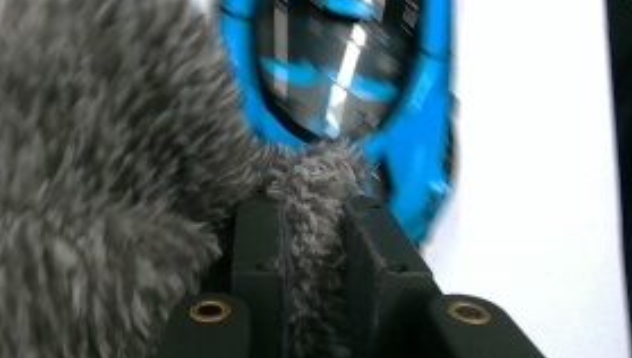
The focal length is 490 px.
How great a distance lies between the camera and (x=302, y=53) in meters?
0.126

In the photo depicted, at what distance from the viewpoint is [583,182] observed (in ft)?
0.520

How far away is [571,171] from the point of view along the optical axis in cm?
15.9

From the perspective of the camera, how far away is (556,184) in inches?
6.16

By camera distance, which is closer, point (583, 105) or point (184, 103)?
point (184, 103)

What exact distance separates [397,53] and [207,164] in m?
0.062

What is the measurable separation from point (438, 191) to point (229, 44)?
0.203ft

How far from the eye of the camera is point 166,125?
94 mm

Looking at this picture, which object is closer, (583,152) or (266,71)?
(266,71)

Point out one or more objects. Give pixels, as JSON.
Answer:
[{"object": "grey fluffy cloth", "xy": [46, 223]}]

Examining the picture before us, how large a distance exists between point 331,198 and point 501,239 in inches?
2.83

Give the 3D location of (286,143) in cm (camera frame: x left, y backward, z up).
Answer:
(0.6, -10.0, 0.7)

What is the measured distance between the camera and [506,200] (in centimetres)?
15.2

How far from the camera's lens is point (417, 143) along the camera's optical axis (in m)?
0.122

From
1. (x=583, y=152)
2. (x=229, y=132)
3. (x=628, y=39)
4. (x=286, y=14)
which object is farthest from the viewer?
(x=628, y=39)

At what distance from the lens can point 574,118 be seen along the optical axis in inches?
6.52

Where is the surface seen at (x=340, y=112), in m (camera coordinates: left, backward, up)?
(-0.005, -0.114, 0.015)
